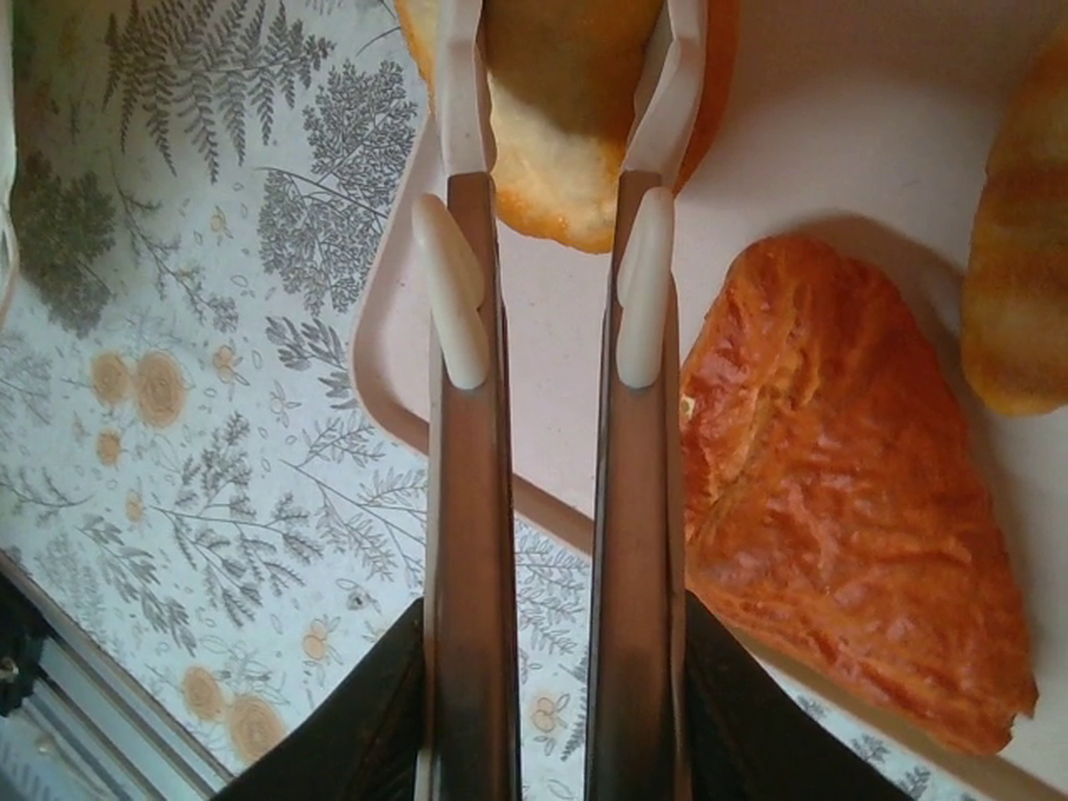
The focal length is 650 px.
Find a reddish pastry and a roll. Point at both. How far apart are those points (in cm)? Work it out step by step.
Reddish pastry: at (835, 501), depth ≈ 15.6 cm
Roll: at (559, 157), depth ≈ 15.7 cm
Offset in the image plane ≈ 10.6 cm
Depth offset = 15.7 - 15.6 = 0.1 cm
Straight-line distance = sqrt(offset in the image plane^2 + depth offset^2) = sqrt(10.6^2 + 0.1^2) = 10.6 cm
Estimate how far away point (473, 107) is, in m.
0.107
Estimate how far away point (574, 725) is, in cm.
24.2
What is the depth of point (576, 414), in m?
0.232
